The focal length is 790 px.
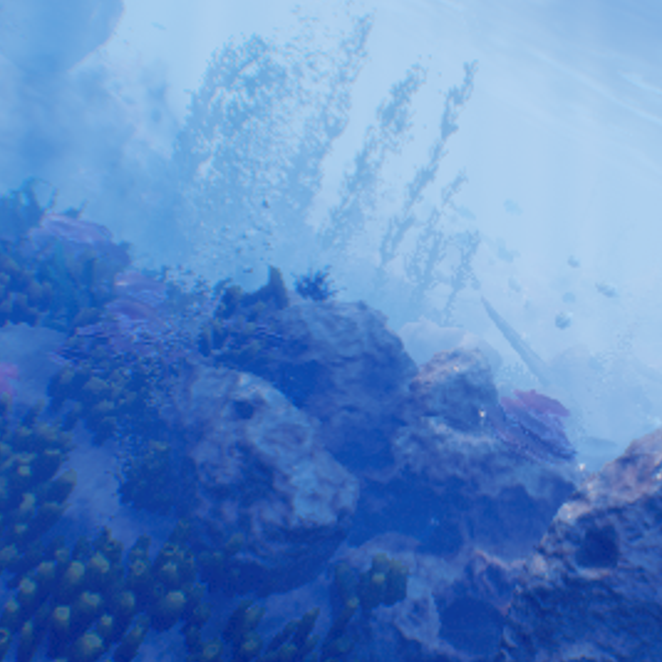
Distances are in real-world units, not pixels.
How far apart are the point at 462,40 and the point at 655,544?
44818 millimetres

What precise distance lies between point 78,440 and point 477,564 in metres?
4.70

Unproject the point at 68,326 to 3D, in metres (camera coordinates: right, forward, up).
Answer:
(-3.21, 11.30, 0.05)

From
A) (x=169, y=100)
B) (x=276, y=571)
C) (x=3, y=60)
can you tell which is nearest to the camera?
(x=276, y=571)

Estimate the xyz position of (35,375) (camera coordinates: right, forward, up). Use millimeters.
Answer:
(-3257, 10255, -532)

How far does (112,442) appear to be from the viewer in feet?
32.6

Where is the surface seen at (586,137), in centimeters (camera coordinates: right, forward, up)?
(2065, 6122, 1561)

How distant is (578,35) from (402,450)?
2637 centimetres

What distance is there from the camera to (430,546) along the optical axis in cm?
1009

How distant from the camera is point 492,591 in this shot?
8798mm

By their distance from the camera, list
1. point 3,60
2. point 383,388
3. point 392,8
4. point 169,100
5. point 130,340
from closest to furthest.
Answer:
point 130,340 < point 383,388 < point 3,60 < point 169,100 < point 392,8

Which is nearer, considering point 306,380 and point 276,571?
point 276,571

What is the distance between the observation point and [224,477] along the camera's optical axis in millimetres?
8804

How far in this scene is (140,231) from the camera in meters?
24.0

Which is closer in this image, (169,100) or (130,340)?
(130,340)

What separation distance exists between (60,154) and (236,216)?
20.0ft

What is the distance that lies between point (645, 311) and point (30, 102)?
30.8 m

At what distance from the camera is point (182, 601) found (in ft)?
25.8

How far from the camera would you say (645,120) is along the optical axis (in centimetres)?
4095

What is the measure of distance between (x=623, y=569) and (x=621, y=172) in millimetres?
73815

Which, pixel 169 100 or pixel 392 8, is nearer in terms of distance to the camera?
pixel 169 100

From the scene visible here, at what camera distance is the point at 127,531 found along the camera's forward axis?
29.3ft

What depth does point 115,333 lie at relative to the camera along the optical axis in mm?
10356
